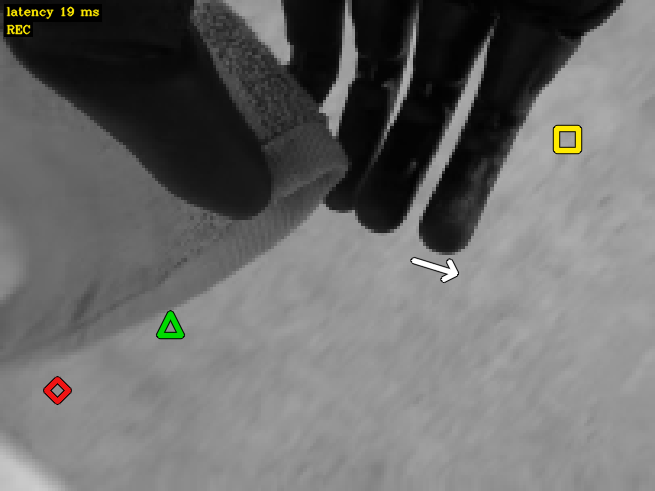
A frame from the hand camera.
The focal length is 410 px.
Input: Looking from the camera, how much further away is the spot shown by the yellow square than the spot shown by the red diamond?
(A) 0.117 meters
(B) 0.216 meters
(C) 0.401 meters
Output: A
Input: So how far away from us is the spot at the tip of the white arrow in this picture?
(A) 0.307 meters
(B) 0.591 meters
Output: B
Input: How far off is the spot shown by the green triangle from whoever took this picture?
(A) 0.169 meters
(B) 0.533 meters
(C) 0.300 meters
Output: B
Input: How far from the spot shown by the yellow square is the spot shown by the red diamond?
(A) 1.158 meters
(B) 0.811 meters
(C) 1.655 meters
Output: B
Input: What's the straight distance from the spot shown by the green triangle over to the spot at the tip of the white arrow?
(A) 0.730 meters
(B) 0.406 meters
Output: B
